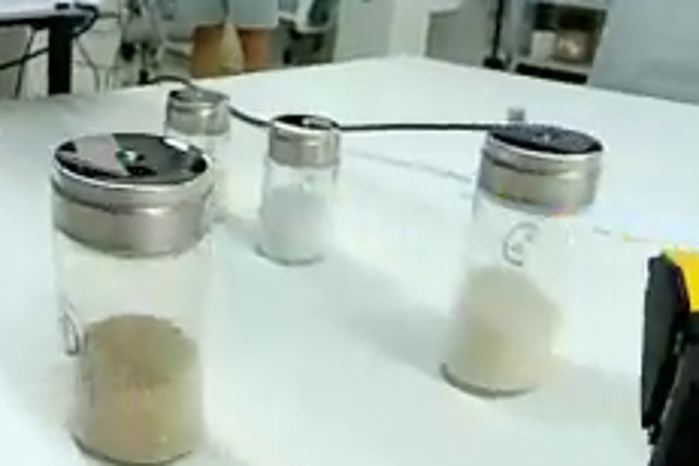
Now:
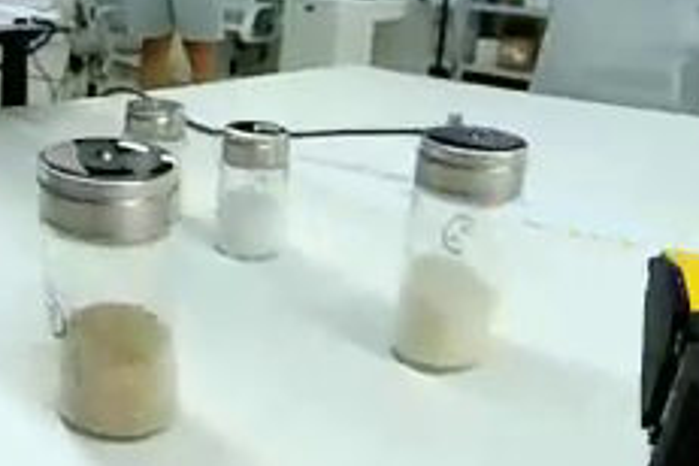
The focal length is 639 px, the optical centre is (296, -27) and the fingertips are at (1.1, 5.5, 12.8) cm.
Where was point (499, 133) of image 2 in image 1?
[572, 134]
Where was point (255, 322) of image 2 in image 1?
[296, 332]
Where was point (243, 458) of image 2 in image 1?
out of view
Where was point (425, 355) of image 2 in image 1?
[480, 377]
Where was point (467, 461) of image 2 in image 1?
out of view
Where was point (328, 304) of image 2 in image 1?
[375, 314]
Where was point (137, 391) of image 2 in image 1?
[159, 415]
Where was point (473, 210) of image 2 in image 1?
[540, 218]
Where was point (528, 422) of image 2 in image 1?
[586, 453]
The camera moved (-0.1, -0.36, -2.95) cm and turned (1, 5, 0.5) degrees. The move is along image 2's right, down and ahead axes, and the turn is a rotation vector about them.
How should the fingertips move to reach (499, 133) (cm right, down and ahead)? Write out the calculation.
In image 1: (572, 134)
Lens distortion: too large to triangulate
Depth by eye ≈ 30.7 cm
Right of the camera ≈ 10.4 cm
Down from the camera ≈ 8.2 cm
Offset = (right, down, depth) - fingertips = (10.4, 8.2, 30.7) - (1.1, 5.5, 12.8) = (9.3, 2.7, 17.9) cm
Would the fingertips close on that exact spot? no
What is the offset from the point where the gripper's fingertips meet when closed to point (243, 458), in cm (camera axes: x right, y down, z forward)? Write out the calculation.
In image 1: out of view, so can't triangulate
Depth by eye ≈ 20.5 cm
Right of the camera ≈ -2.2 cm
Down from the camera ≈ 19.8 cm
Offset = (right, down, depth) - fingertips = (-2.2, 19.8, 20.5) - (1.1, 5.5, 12.8) = (-3.3, 14.3, 7.7) cm
Would the fingertips close on that exact spot? no
